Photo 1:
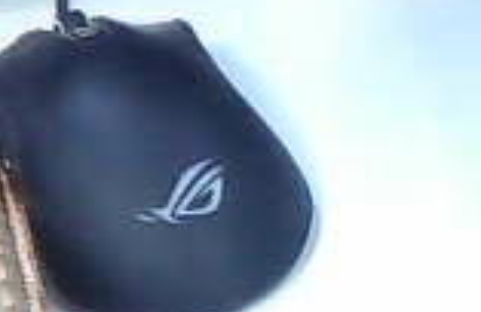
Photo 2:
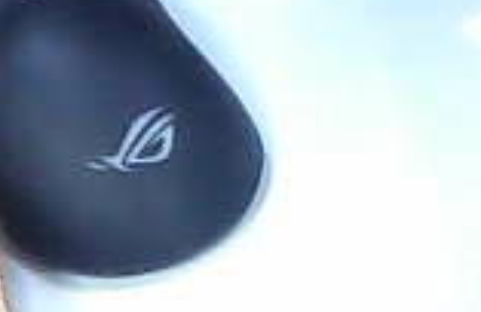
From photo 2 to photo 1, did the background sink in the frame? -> yes
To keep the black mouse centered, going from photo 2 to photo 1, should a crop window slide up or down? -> down
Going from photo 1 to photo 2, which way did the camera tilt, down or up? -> down
